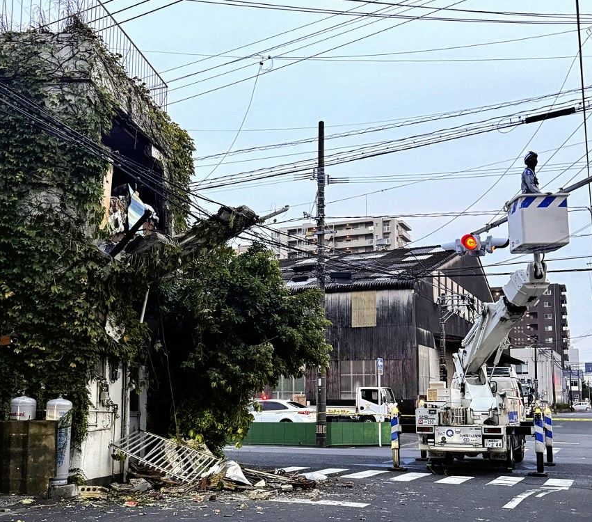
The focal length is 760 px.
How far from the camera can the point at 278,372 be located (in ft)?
56.5

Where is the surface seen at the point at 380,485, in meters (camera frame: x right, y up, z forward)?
(1.77, -4.68, 15.85)

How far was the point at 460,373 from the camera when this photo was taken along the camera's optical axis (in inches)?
795

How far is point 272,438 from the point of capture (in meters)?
30.6

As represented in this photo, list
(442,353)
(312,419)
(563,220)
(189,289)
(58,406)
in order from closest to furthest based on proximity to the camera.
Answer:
(563,220)
(58,406)
(189,289)
(312,419)
(442,353)

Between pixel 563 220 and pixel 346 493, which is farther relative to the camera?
pixel 346 493

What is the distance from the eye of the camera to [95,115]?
1528 centimetres

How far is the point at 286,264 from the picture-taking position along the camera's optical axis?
48.8 m

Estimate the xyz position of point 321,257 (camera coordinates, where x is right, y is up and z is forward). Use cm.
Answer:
(81, 12, 2429)

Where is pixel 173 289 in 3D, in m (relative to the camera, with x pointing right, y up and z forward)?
(-2.77, -0.64, 17.24)

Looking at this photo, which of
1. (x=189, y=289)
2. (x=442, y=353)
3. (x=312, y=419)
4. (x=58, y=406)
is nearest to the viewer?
(x=58, y=406)

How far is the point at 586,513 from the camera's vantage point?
39.7 ft

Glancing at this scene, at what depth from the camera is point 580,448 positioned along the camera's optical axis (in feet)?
90.2

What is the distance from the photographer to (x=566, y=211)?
1065 centimetres

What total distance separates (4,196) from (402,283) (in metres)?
27.8

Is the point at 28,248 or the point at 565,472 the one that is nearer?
the point at 28,248

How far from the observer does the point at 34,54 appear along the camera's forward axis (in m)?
15.4

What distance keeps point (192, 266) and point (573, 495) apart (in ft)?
29.5

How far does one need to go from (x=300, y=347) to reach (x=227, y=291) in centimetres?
226

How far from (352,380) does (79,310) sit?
28534 millimetres

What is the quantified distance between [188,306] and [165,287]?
781 millimetres

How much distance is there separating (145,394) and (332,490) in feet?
16.5
